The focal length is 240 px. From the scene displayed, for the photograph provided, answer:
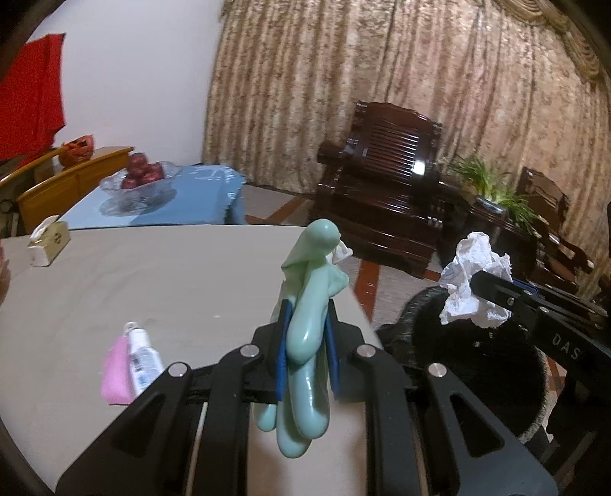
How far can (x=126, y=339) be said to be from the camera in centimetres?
21.5

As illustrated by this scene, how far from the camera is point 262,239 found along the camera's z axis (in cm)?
49.3

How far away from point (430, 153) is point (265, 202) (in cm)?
141.0

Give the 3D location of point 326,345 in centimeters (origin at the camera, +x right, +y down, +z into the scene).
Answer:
(0.7, 3.7, 8.7)

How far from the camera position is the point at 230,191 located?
0.925 m

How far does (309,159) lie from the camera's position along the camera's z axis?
2.080 m

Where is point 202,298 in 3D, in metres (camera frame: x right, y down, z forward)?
(-0.160, 0.073, 0.327)

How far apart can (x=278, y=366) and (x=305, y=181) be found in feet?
7.334

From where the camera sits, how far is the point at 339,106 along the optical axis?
1.732 meters

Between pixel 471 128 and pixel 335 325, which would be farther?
pixel 471 128

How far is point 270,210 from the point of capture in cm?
182.0

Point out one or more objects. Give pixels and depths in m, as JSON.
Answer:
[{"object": "white tube", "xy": [145, 362], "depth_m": 0.204}, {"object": "pale green rubber glove", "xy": [311, 305], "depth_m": 0.096}, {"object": "fruit bowl", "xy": [140, 178], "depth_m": 0.512}, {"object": "dark wooden armchair", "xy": [382, 190], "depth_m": 1.568}, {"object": "beige table", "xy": [171, 275], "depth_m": 0.353}, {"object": "black trash bin", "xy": [477, 366], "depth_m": 0.366}]

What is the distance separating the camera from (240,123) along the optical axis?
2.028 metres

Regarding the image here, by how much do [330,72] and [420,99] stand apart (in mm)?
811

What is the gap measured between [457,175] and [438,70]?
94.8 cm

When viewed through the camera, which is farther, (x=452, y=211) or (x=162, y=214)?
(x=452, y=211)

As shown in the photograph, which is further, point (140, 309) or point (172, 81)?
point (172, 81)

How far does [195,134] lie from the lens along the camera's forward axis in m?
2.045
